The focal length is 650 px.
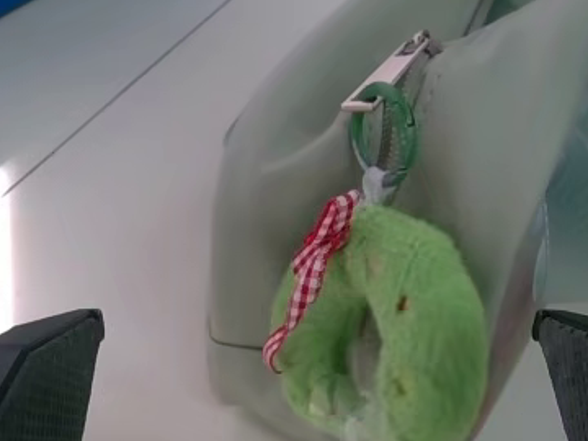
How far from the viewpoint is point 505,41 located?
15.1 cm

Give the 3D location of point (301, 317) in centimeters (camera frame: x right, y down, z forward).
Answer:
(0.2, 2.2, 14.6)

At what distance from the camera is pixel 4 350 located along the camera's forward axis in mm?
76

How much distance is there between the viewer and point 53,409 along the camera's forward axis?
0.078 meters

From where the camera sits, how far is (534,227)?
0.462ft

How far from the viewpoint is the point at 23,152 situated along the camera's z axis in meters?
0.367

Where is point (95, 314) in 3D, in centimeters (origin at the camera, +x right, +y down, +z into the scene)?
(-3.1, 1.5, 9.8)

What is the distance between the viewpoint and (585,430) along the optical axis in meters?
0.089

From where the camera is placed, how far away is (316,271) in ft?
0.459

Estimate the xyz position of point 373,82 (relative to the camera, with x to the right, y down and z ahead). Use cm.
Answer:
(1.8, -3.1, 15.2)

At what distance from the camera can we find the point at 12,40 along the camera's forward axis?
17.40 inches

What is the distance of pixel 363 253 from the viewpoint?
0.450 feet
